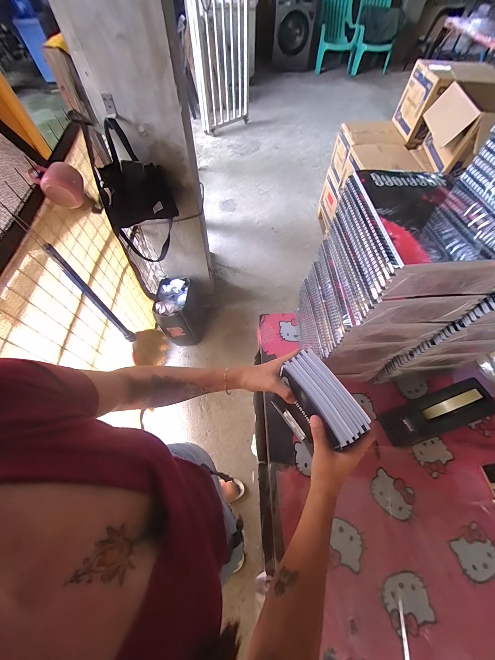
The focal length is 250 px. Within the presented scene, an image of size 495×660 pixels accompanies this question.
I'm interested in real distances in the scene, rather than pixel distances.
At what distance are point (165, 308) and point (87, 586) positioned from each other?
4.450 feet

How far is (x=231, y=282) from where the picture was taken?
79.11 inches

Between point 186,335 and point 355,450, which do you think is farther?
point 186,335

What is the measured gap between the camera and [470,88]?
1.495 metres

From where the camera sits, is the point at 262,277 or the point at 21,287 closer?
the point at 21,287

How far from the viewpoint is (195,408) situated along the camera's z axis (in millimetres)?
1495

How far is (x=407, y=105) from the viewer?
1.765 m

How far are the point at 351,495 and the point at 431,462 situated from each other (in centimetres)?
19.3

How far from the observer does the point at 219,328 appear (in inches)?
70.34

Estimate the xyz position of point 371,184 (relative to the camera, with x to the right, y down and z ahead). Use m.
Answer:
(0.182, -0.214, 0.369)

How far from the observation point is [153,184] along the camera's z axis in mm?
1043

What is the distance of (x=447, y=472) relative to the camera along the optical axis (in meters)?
0.530

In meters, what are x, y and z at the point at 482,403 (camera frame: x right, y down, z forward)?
(0.479, 0.151, 0.513)

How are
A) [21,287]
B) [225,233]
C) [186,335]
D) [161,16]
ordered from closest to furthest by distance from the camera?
1. [21,287]
2. [161,16]
3. [186,335]
4. [225,233]

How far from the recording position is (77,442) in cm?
23.3

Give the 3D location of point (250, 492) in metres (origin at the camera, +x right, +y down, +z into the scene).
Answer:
(0.016, 0.810, 1.256)

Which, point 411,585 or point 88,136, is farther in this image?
point 88,136

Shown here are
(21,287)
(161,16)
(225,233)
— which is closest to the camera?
(21,287)

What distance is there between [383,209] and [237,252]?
2005mm

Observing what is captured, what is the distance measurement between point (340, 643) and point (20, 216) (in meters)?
1.094

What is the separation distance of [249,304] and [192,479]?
152.3 cm

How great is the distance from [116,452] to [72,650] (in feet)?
0.421

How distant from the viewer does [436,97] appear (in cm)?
156.2
